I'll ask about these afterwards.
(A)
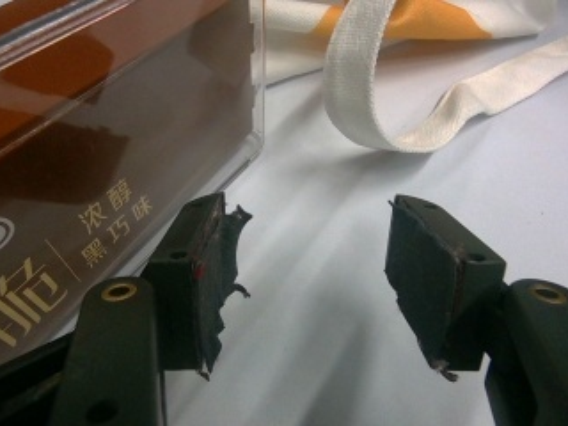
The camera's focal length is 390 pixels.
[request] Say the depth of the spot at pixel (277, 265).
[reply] approx. 127 millimeters
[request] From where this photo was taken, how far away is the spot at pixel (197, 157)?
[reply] approx. 123 millimeters
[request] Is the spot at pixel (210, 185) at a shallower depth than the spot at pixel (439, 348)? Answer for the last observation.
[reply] no
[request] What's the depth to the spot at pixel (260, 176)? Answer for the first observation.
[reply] approx. 149 millimeters
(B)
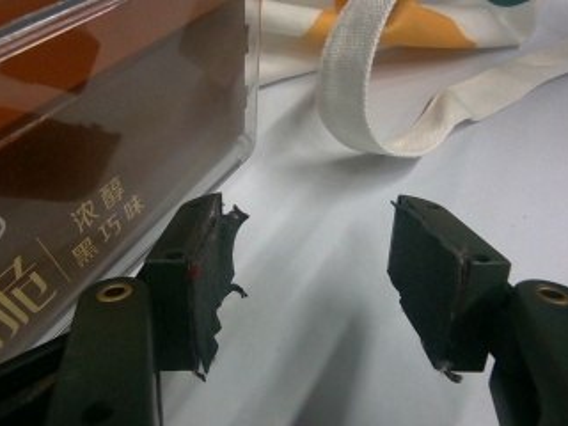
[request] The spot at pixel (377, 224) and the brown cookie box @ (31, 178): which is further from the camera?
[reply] the spot at pixel (377, 224)
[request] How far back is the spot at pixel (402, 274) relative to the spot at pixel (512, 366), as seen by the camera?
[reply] approx. 26 millimeters
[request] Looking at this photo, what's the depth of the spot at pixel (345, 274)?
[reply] approx. 128 millimeters
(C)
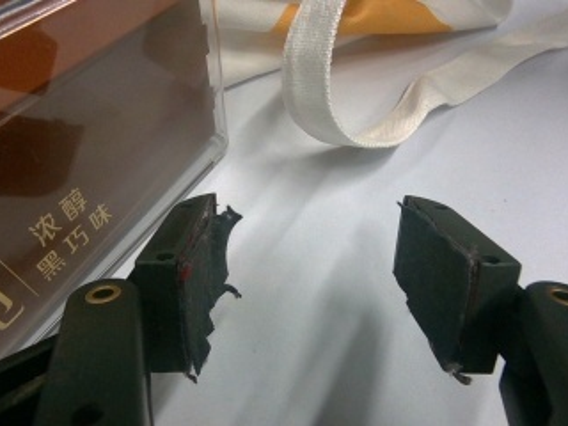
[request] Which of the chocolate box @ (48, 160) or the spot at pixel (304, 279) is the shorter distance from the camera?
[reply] the chocolate box @ (48, 160)
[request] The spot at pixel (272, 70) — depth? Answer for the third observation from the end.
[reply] approx. 173 millimeters
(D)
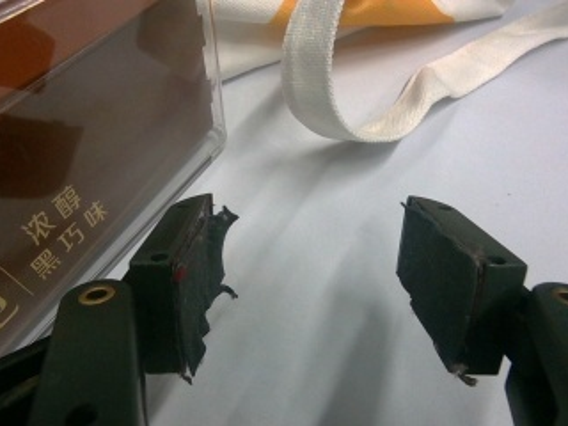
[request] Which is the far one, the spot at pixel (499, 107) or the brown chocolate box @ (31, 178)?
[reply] the spot at pixel (499, 107)
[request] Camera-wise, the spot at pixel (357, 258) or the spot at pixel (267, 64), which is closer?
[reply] the spot at pixel (357, 258)
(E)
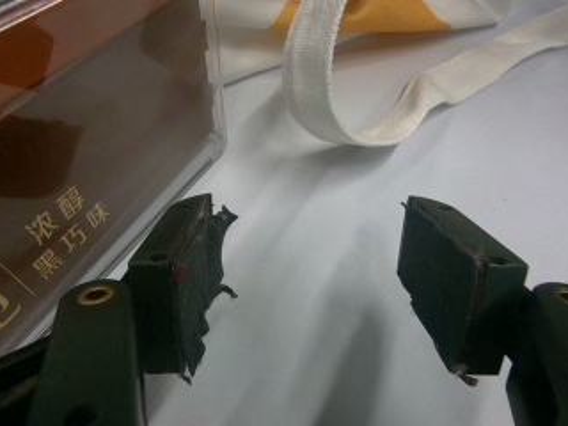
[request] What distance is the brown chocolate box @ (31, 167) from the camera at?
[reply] approx. 82 millimeters
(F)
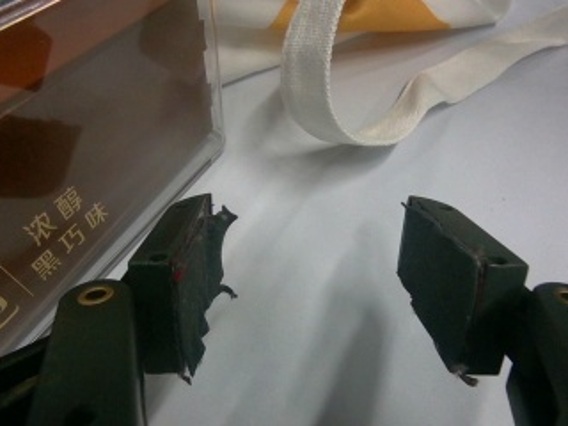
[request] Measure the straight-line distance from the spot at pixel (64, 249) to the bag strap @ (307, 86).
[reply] approx. 84 millimeters
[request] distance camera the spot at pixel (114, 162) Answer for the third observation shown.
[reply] approx. 104 millimeters
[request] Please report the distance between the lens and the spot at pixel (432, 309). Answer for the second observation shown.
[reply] approx. 79 millimeters
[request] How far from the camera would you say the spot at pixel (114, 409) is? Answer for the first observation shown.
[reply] approx. 44 millimeters
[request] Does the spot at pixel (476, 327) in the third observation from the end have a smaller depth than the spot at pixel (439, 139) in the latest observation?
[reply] yes
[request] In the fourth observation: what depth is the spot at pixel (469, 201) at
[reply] approx. 142 millimeters
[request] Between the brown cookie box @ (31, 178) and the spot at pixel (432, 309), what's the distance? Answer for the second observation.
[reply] approx. 86 millimeters
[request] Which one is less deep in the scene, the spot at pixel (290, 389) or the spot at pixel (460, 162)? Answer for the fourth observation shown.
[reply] the spot at pixel (290, 389)
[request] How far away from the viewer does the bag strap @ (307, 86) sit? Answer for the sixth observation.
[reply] approx. 119 millimeters
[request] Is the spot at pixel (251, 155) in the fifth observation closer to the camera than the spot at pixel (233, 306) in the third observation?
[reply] no
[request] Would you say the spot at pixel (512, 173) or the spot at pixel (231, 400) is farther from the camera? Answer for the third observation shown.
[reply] the spot at pixel (512, 173)
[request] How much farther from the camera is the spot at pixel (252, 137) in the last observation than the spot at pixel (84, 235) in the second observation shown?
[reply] 62 millimeters
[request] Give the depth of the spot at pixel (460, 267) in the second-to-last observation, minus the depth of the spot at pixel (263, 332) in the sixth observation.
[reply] -39 millimeters
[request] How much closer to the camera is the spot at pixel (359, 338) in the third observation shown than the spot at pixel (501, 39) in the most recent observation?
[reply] 87 millimeters
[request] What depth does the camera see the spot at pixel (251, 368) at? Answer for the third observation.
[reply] approx. 107 millimeters
